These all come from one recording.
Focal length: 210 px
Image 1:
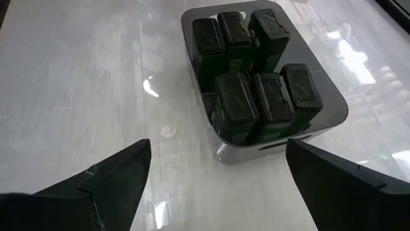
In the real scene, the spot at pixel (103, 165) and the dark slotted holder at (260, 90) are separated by 166 mm, point to point.
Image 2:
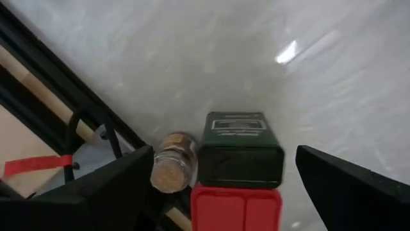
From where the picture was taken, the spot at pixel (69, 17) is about 203 mm away.
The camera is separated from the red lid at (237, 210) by 159 mm.
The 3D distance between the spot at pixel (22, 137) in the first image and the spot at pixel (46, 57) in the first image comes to 139 mm.
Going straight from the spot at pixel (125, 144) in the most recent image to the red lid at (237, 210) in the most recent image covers 136 mm.
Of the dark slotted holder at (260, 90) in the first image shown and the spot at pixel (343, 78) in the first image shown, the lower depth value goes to the dark slotted holder at (260, 90) in the first image shown.
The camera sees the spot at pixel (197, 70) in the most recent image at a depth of 207 mm.
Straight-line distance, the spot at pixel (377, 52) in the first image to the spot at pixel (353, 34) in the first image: 51 mm.
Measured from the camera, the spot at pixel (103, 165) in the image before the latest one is 74 mm away.
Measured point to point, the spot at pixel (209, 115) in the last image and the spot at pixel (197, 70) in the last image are 47 mm apart.
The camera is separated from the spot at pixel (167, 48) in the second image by 204 mm.
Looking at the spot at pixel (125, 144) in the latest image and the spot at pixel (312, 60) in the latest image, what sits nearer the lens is the spot at pixel (312, 60) in the latest image.
